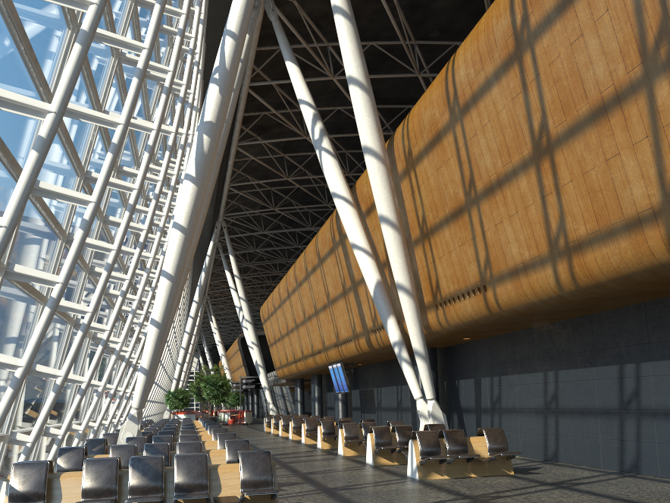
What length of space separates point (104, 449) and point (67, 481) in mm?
5904

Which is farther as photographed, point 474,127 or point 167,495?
point 474,127

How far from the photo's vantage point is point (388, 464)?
48.3ft

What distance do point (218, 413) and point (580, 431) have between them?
129 ft

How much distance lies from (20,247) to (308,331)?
898 inches

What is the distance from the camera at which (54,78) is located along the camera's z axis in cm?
895

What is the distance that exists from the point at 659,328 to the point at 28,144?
10.1 m

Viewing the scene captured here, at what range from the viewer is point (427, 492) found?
33.3 ft

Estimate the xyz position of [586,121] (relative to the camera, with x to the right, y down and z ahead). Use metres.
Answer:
(3.57, -1.82, 9.81)

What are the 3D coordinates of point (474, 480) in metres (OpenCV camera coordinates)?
(2.47, 4.04, 11.48)

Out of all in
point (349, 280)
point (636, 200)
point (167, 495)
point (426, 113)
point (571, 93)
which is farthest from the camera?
point (349, 280)

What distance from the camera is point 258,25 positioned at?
24241 millimetres

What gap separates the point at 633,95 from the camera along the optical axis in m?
8.85

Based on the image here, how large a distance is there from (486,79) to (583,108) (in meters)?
2.64

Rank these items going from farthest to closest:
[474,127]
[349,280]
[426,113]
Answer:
[349,280]
[426,113]
[474,127]

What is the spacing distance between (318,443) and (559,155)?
13.3 m

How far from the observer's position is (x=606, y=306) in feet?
39.9

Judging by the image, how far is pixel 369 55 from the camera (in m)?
32.7

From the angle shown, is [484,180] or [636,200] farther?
[484,180]

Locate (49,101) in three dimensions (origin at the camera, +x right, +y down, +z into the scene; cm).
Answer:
(-360, -187, 867)

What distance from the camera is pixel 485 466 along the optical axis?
12.2m

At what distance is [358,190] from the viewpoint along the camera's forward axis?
20.1 m

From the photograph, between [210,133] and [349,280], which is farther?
[349,280]
